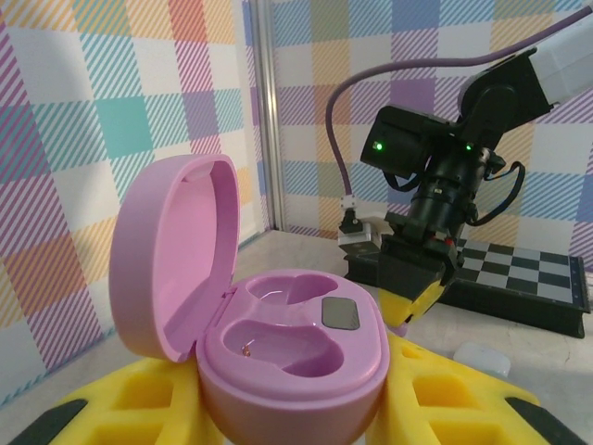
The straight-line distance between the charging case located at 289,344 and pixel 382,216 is 32.9cm.
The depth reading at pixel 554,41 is 30.1cm.
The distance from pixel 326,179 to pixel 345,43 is 30.2cm.
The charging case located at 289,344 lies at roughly 7.8cm from the camera.
